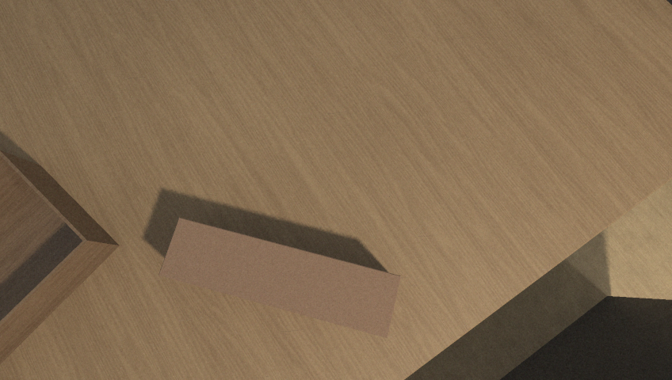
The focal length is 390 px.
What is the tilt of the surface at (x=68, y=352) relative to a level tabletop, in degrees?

approximately 0°

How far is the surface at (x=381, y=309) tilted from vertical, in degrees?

approximately 90°

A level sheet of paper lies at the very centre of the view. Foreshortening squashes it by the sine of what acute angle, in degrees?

approximately 77°

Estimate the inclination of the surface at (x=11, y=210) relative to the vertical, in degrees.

approximately 90°

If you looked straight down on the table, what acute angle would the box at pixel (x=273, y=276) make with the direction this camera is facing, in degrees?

approximately 73°

